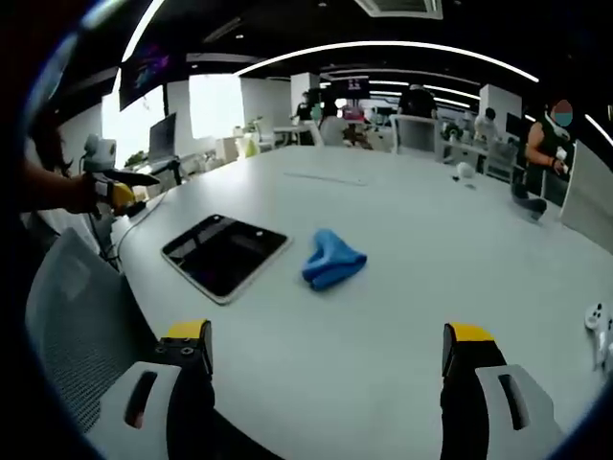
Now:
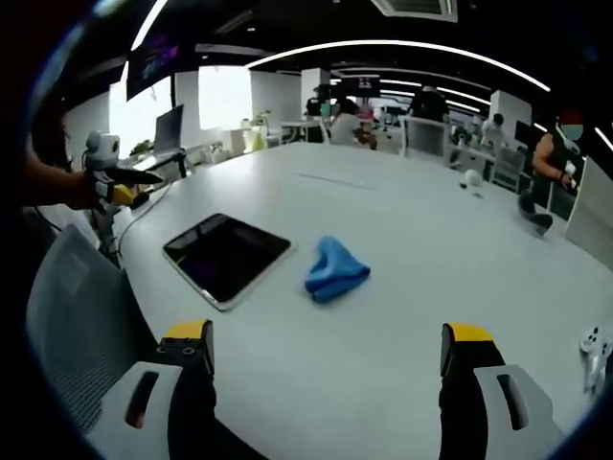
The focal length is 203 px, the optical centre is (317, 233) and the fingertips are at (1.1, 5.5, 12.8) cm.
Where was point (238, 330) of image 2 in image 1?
[237, 323]
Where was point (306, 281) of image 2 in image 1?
[304, 270]
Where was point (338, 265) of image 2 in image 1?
[335, 253]
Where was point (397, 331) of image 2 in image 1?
[396, 316]
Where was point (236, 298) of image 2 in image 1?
[234, 292]
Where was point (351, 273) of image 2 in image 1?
[347, 261]
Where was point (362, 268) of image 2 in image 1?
[358, 256]
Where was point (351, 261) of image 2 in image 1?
[347, 250]
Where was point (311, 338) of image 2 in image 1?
[311, 326]
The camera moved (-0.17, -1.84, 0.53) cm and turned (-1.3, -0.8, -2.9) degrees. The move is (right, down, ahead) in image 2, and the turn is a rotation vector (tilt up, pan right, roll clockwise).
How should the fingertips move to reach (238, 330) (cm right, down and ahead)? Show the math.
In image 1: (237, 323)
Lens distortion: too large to triangulate
Estimated depth ≈ 20.0 cm
Right of the camera ≈ -8.9 cm
Down from the camera ≈ 11.0 cm
From the fingertips = (right, down, depth) - fingertips = (-8.9, 11.0, 20.0) - (1.1, 5.5, 12.8) = (-10.0, 5.5, 7.2) cm
Between the fingers? no
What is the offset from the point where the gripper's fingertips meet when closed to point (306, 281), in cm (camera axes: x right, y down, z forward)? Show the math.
In image 1: (304, 270)
Lens distortion: small
Corrected for the turn = (304, 270) rotated by (1.3, 0.8, 2.9) degrees = (305, 265)
Shift in y = 265 - 281 = -16 px
Pixels from centre = 265 - 233 = 32 px
Depth = (focal length * move down - pixels from centre * move ahead) / shift = (203 * (-1.84) - 32 * 0.53) / (-16) = (-373.52 - 16.96) / (-16) = -390.48 / (-16) = 24.4 cm
Right of the camera = (x - centre x) * depth / focal length = (306 - 317) * 24.4 / 203 = -1.3 cm
Down from the camera = (y - centre y) * depth / focal length = (281 - 233) * 24.4 / 203 = 5.8 cm
From the fingertips = (right, down, depth) - fingertips = (-1.3, 5.8, 24.4) - (1.1, 5.5, 12.8) = (-2.4, 0.3, 11.6) cm
Between the fingers? no
